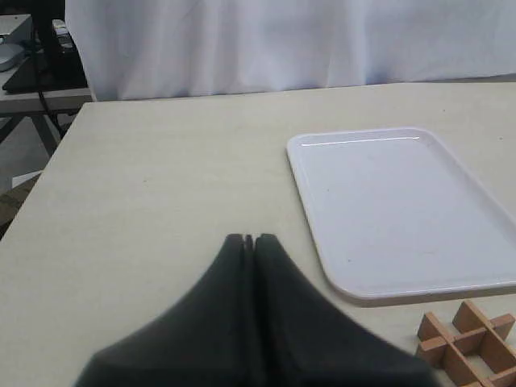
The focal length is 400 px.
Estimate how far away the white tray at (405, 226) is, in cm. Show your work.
True size ~ 19.1 cm
Opposite edges: (308, 220), (497, 203)
Size in the image = sqrt((497 - 308)**2 + (220 - 203)**2) = 190 px
Distance = focal length * true size / size in the image = 400 * 19.1 / 190 = 40.2 cm
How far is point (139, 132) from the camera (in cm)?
56.7
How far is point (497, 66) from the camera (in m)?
0.67
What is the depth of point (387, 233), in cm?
38.1
